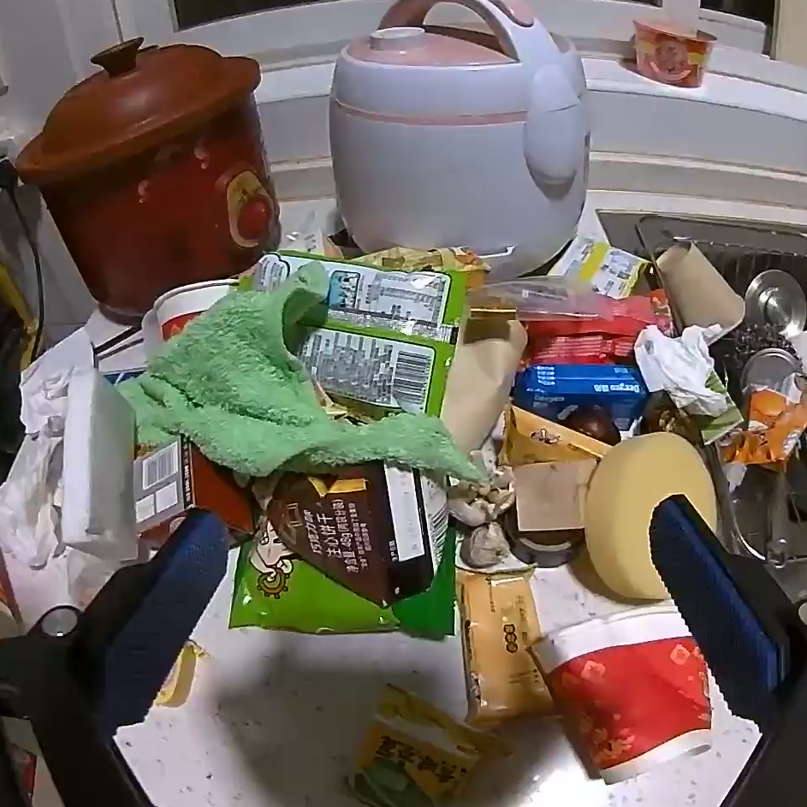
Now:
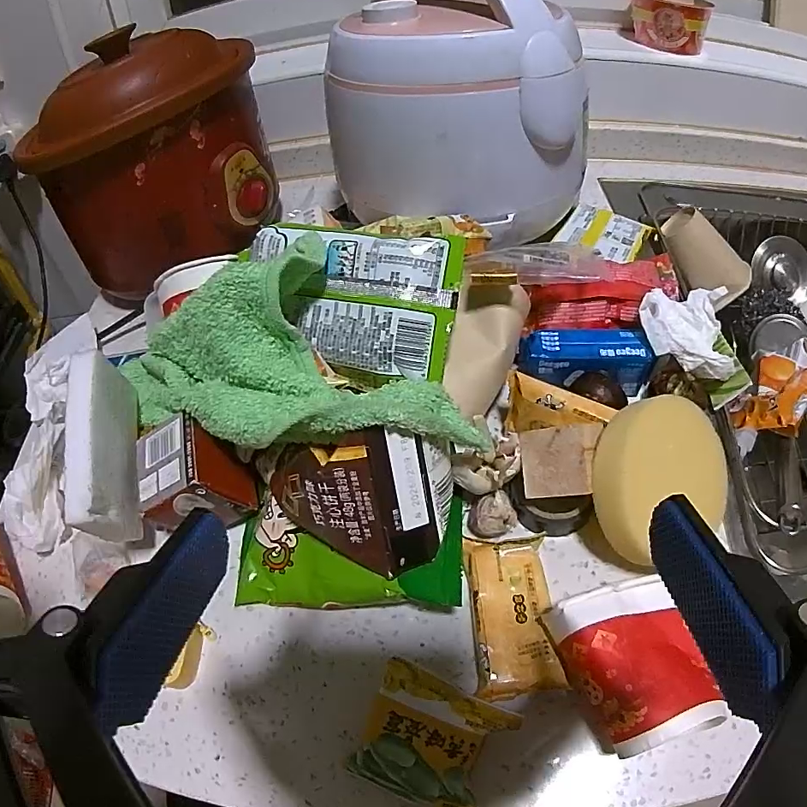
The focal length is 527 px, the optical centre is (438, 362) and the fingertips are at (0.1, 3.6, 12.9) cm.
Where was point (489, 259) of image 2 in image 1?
[488, 294]
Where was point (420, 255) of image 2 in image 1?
[422, 289]
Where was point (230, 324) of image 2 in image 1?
[232, 352]
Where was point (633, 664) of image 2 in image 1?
[621, 694]
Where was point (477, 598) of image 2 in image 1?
[469, 628]
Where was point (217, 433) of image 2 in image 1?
[216, 459]
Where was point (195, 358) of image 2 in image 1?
[195, 384]
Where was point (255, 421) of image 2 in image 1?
[256, 450]
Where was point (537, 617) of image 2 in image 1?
[527, 647]
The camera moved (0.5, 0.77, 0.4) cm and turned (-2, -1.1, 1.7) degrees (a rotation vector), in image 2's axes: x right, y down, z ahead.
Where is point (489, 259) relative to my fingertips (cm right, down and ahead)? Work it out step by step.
Same point in image 1: (488, 294)
Lens distortion: too large to triangulate
Depth by eye ≈ 30.8 cm
Right of the camera = (x − centre x) × depth ÷ focal length = (489 − 438) × 30.8 ÷ 527 = 3.0 cm
Down from the camera = (y − centre y) × depth ÷ focal length = (259 − 362) × 30.8 ÷ 527 = -6.0 cm
Offset = (right, down, depth) − fingertips = (3.0, -6.0, 30.8) − (0.1, 3.6, 12.9) = (2.9, -9.6, 17.9) cm
Between the fingers? no
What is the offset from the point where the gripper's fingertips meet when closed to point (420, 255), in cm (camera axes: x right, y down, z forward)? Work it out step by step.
Same point in image 1: (422, 289)
Lens distortion: small
Corrected for the turn = (422, 289) rotated by (2, 1.1, -1.7) degrees = (430, 271)
Parallax in y = 271 − 255 = 16 px
Pixels from centre = 271 − 362 = -91 px
Depth = (focal length × move down − pixels from centre × move ahead) ÷ parallax = (527 × 0.77 − (-91) × 0.4) ÷ 16 = (405.79 − (-36.4)) ÷ 16 = 442.19 ÷ 16 = 27.6 cm
Right of the camera = (x − centre x) × depth ÷ focal length = (420 − 438) × 27.6 ÷ 527 = -0.9 cm
Down from the camera = (y − centre y) × depth ÷ focal length = (255 − 362) × 27.6 ÷ 527 = -5.6 cm
Offset = (right, down, depth) − fingertips = (-0.9, -5.6, 27.6) − (0.1, 3.6, 12.9) = (-1.0, -9.2, 14.7) cm
Between the fingers? no
